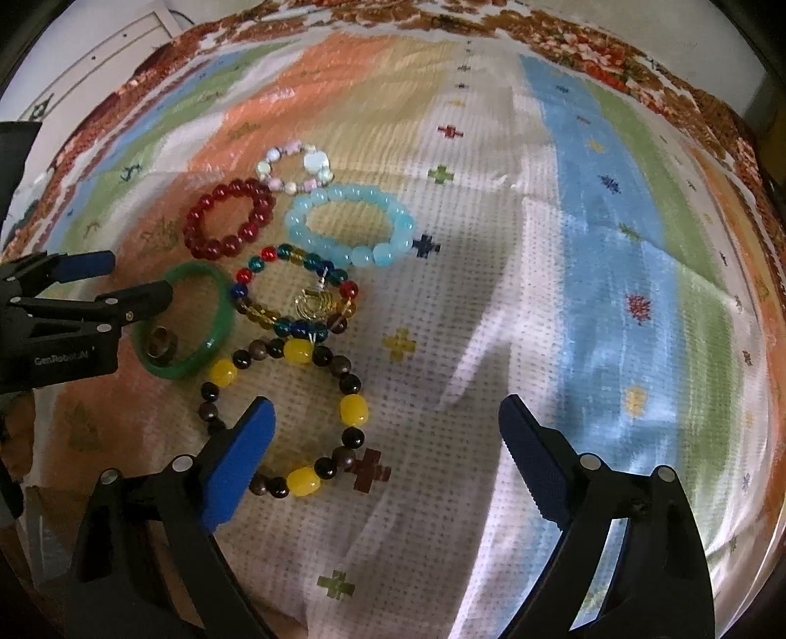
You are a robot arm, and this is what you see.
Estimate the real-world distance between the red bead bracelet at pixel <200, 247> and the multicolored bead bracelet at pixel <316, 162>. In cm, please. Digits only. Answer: 9.6
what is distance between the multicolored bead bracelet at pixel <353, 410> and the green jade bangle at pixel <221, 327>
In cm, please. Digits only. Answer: 8.2
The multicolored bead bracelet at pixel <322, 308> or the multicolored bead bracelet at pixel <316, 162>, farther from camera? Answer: multicolored bead bracelet at pixel <316, 162>
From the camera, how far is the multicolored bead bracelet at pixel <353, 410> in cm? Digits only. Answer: 12.3
